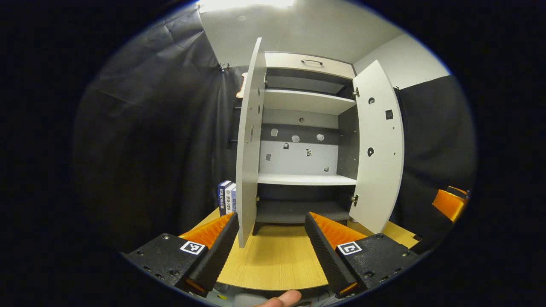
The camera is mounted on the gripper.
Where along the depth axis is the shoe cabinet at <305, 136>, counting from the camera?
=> Estimated at 31.9 inches.
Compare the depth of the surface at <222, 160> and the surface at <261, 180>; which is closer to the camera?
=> The surface at <261, 180> is closest.
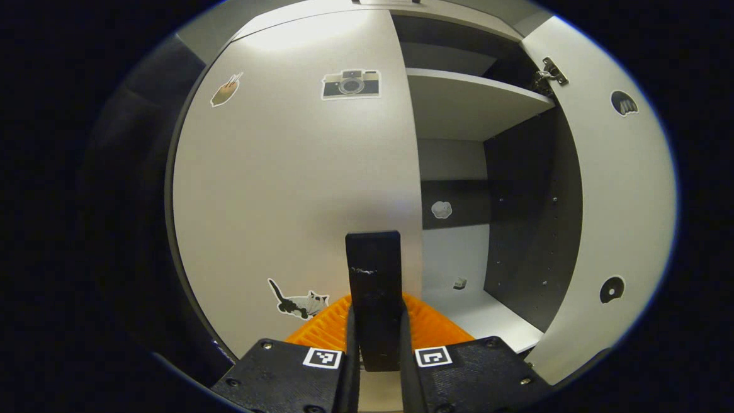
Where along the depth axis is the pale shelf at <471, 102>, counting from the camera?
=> Estimated at 8.5 inches.
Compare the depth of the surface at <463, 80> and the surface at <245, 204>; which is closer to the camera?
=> The surface at <245, 204> is closest.
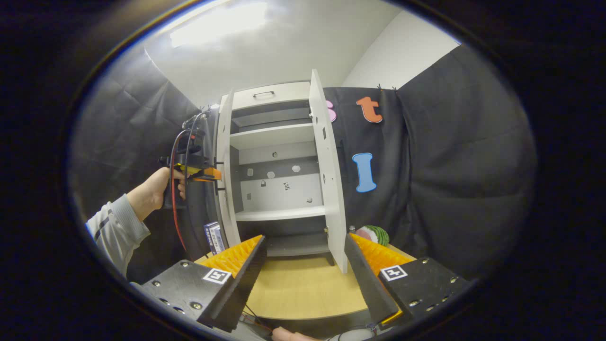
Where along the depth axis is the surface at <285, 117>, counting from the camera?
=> Estimated at 32.4 inches.
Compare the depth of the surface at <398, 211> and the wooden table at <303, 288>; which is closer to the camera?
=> The wooden table at <303, 288> is closest.
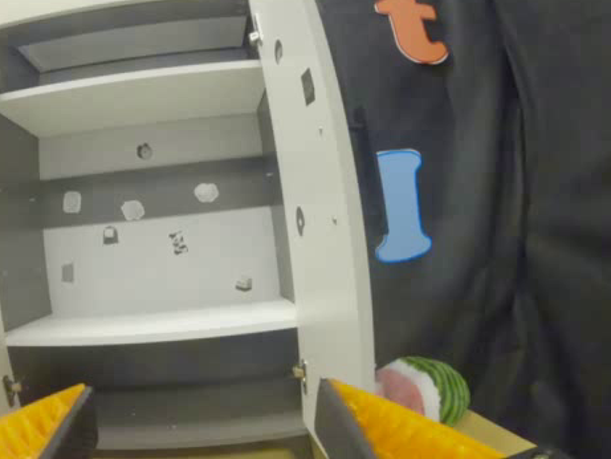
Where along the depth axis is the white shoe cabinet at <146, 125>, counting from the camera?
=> Estimated at 31.3 inches.
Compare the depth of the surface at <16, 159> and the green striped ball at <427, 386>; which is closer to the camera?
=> The surface at <16, 159> is closest.
